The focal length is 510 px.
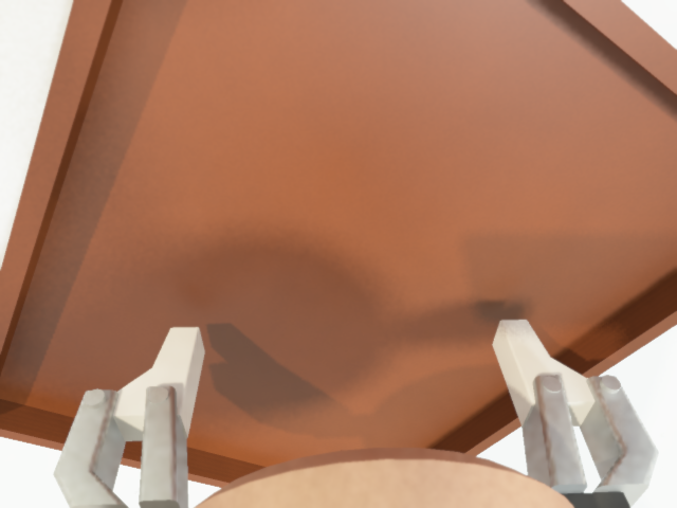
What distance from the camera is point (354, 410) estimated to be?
0.624 feet

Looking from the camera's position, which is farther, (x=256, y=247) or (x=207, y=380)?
(x=207, y=380)

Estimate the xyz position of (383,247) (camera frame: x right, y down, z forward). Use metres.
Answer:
(0.012, -0.002, 0.139)

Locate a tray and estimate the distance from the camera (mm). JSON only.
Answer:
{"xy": [339, 216], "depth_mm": 132}

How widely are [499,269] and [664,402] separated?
112 millimetres

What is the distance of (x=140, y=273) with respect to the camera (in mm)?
142

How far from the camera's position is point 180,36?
101 millimetres

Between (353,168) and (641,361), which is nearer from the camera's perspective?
(353,168)

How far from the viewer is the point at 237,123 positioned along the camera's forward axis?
114 millimetres

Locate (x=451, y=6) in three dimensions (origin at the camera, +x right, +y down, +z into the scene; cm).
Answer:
(2.2, -4.9, 9.9)

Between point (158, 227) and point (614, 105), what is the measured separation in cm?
11.4

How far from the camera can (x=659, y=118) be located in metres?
0.12

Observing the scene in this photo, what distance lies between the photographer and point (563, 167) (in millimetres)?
124

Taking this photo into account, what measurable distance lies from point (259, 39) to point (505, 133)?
5.9cm

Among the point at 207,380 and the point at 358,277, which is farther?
the point at 207,380

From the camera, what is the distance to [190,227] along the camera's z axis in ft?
0.43

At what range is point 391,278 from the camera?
0.481 feet

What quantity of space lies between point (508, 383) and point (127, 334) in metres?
0.12
